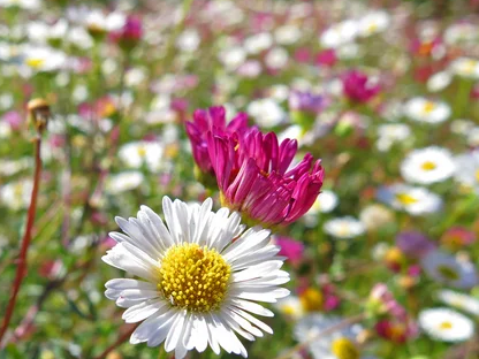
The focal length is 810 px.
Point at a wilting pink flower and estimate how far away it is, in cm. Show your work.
Position in the image: (264, 176)
Opposite edges: (208, 147), (313, 201)
Span in pixels = √((313 - 208)² + (201 - 147)²) = 118 px
True span ≈ 1.3 cm
Depth = focal length × true span / span in pixels = 810 × 1.3 / 118 = 8.9 cm
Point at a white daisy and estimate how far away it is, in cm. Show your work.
Position in the image: (195, 277)
Opposite edges: (105, 257), (284, 296)
Span in pixels = √((284 - 105)² + (296 - 257)²) = 183 px
True span ≈ 2.0 cm
Depth = focal length × true span / span in pixels = 810 × 2.0 / 183 = 8.9 cm
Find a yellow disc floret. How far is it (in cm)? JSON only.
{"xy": [194, 277], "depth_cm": 8.9}
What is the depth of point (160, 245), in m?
0.091
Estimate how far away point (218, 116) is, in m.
0.096
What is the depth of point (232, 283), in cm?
9.0
